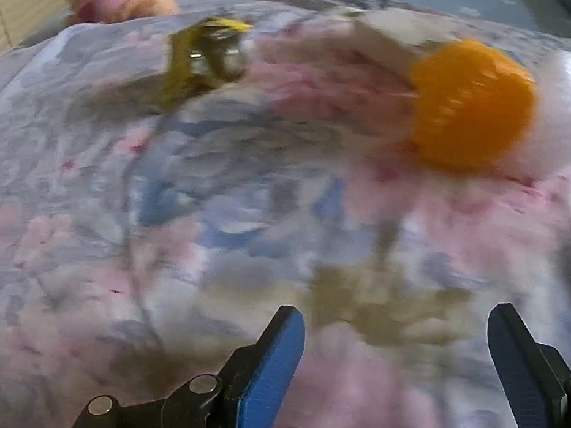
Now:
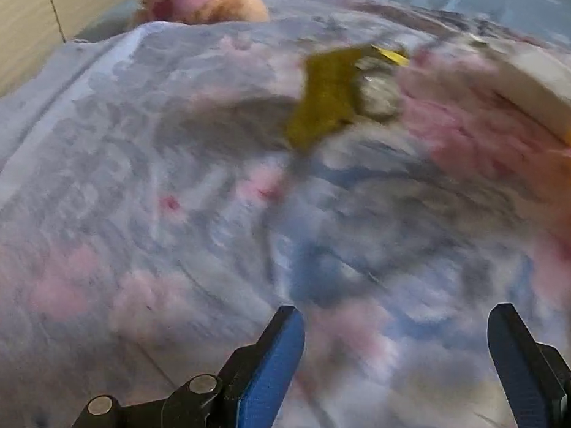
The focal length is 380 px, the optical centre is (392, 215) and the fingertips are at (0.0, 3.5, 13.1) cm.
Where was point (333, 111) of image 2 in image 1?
[185, 75]
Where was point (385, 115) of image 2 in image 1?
[235, 75]
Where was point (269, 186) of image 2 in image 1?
[139, 142]
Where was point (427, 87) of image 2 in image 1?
[288, 53]
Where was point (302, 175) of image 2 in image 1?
[163, 130]
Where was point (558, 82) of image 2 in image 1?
[404, 32]
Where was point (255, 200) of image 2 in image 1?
[127, 154]
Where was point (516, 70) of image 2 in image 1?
[366, 27]
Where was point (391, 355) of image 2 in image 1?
[202, 260]
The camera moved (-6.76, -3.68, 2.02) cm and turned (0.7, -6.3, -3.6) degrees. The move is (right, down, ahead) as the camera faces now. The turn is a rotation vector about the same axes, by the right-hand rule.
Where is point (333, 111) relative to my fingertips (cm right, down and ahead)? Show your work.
Same point in image 1: (185, 75)
Lens distortion: too large to triangulate
Depth ≈ 18.4 cm
Right of the camera ≈ -3.0 cm
Down from the camera ≈ -5.2 cm
From the fingertips = (right, down, depth) - fingertips = (-3.0, -5.2, 18.4) - (0.0, 3.5, 13.1) = (-3.0, -8.7, 5.3) cm
Between the fingers? no
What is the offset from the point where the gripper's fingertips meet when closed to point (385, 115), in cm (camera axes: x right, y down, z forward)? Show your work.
Same point in image 1: (235, 75)
Lens distortion: too large to triangulate
Depth ≈ 20.8 cm
Right of the camera = (x - centre x) × depth / focal length = (385 - 392) × 20.8 / 380 = -0.4 cm
Down from the camera = (y - centre y) × depth / focal length = (115 - 215) × 20.8 / 380 = -5.5 cm
From the fingertips = (right, down, depth) - fingertips = (-0.4, -5.5, 20.8) - (0.0, 3.5, 13.1) = (-0.4, -9.0, 7.7) cm
Between the fingers? no
